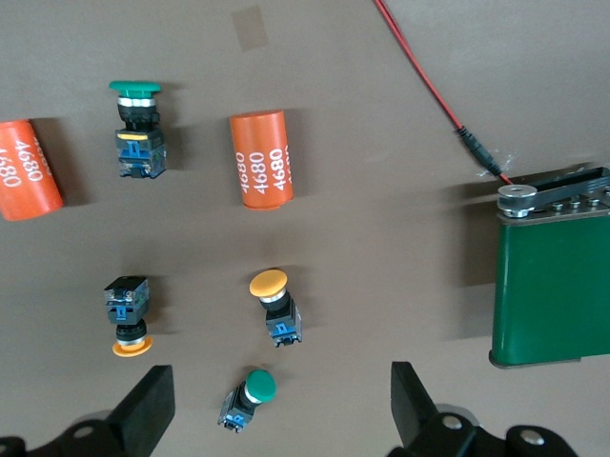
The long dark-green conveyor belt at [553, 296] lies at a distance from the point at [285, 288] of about 246 mm.
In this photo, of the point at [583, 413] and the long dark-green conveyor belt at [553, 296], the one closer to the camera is the long dark-green conveyor belt at [553, 296].
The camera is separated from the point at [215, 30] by 302 mm.
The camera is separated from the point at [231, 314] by 413 mm.
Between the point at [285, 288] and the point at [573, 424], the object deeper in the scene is the point at [573, 424].
